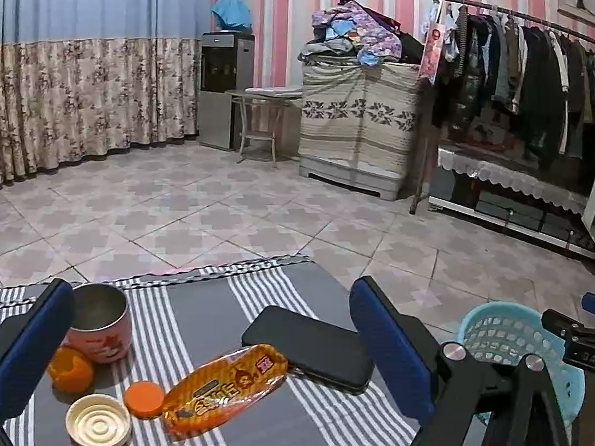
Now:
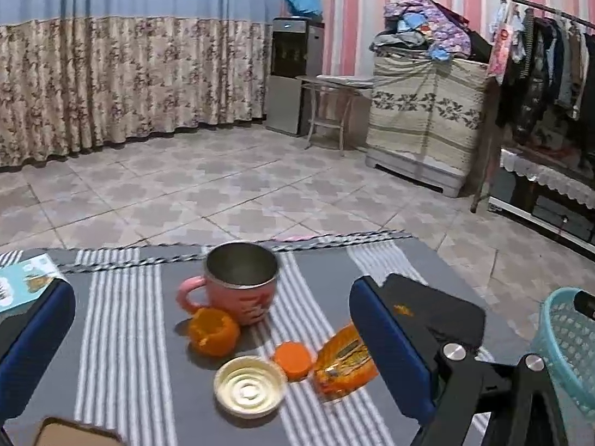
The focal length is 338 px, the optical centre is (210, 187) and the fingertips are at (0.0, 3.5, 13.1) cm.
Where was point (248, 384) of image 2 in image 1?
[99, 420]
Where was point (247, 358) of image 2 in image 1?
[97, 396]
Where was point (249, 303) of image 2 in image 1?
[96, 344]
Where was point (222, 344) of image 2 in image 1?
[74, 382]
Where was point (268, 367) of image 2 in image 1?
[117, 405]
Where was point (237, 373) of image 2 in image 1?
[90, 409]
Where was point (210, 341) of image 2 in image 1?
[62, 379]
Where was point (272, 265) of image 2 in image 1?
[121, 307]
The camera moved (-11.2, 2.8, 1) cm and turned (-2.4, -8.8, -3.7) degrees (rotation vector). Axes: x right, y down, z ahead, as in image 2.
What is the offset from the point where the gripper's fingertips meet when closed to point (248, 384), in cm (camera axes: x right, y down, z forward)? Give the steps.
Same point in image 1: (99, 420)
Lens distortion: too large to triangulate
Estimated depth ~ 26.1 cm
Right of the camera ~ 3.3 cm
Down from the camera ~ 17.5 cm
From the fingertips = (right, down, depth) - fingertips = (3.3, 17.5, 26.1) - (0.0, 3.5, 13.1) = (3.3, 14.0, 13.0) cm
If I closed now, would that point be between the fingertips? no
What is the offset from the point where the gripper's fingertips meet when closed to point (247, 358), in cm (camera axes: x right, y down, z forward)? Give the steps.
Same point in image 1: (97, 396)
Lens distortion: too large to triangulate
Estimated depth ~ 27.7 cm
Right of the camera ~ 3.4 cm
Down from the camera ~ 15.5 cm
From the fingertips = (right, down, depth) - fingertips = (3.4, 15.5, 27.7) - (0.0, 3.5, 13.1) = (3.4, 12.0, 14.6) cm
If I closed now, would that point be between the fingertips? no
